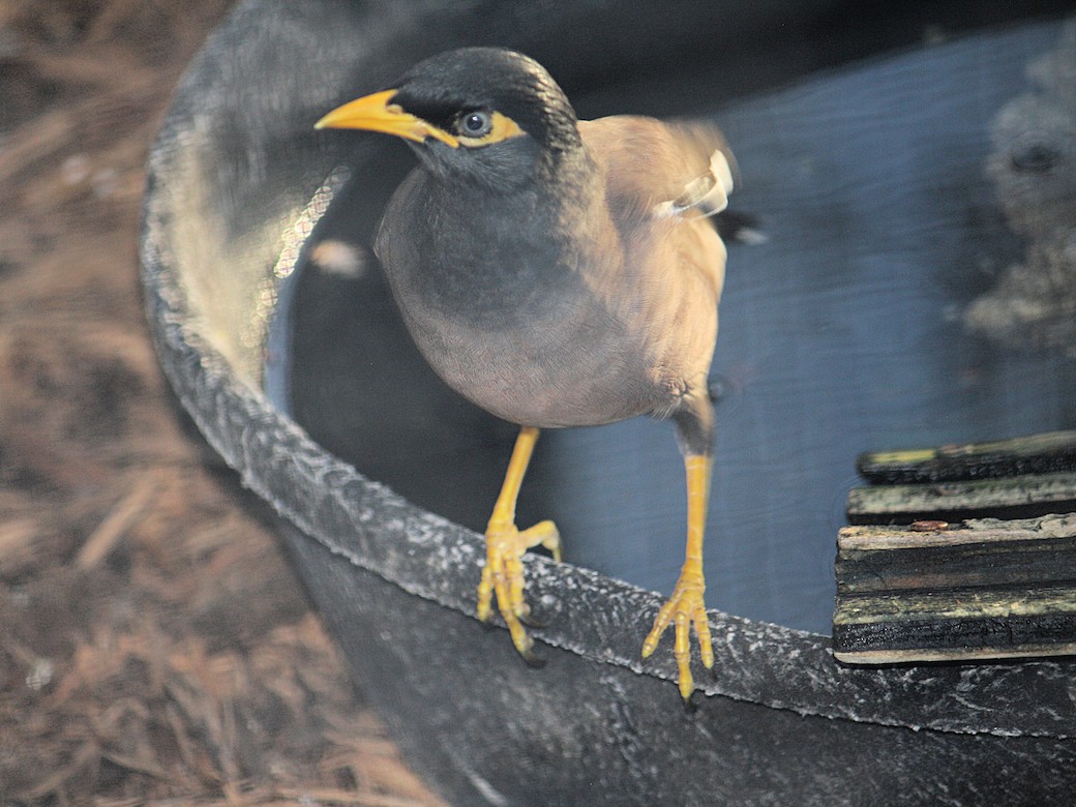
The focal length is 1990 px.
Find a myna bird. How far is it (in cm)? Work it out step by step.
Location: (555, 281)
Edges: (480, 49), (689, 694)
Size in the image = sqrt((689 - 480)^2 + (694 - 49)^2) = 678 px
Real size: about 15.5 cm
Depth = focal length * real size / size in the image = 1990 * 15.5 / 678 = 45.5 cm
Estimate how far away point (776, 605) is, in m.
0.49
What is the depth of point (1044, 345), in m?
0.57
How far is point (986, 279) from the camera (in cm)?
59.3
